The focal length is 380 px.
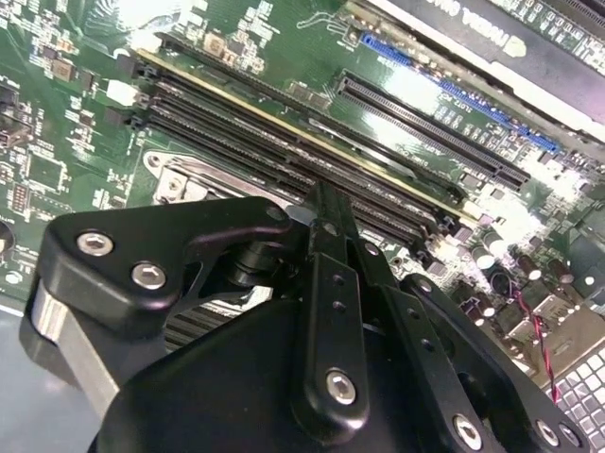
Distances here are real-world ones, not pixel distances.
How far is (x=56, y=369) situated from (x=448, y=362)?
0.084 m

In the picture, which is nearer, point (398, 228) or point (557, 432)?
point (557, 432)

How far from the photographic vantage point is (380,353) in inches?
3.42

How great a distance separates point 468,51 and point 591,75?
1.12 inches

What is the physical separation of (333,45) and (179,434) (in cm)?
13.8

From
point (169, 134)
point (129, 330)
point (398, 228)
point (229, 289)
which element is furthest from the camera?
point (398, 228)

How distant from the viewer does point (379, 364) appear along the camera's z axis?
0.272 ft

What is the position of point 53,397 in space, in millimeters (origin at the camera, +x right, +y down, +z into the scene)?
(-125, 88, 186)

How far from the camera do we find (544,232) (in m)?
0.181

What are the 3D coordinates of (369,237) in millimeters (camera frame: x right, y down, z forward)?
(34, 7, 186)

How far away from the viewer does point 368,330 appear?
94mm

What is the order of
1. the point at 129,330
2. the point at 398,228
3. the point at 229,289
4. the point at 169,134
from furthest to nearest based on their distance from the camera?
the point at 398,228, the point at 169,134, the point at 229,289, the point at 129,330

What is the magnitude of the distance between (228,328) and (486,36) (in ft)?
0.268

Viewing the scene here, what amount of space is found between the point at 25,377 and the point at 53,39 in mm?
162

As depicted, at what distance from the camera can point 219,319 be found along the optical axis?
213 millimetres

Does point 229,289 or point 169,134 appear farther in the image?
point 169,134

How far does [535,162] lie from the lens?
164 millimetres

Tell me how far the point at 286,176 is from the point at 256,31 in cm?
6.0

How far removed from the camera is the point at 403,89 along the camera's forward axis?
151 mm

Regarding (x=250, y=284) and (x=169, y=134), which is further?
(x=169, y=134)

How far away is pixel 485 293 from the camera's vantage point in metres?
0.199

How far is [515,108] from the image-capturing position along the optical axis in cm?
8.4

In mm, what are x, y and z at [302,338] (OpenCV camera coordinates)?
(0, 23, 74)
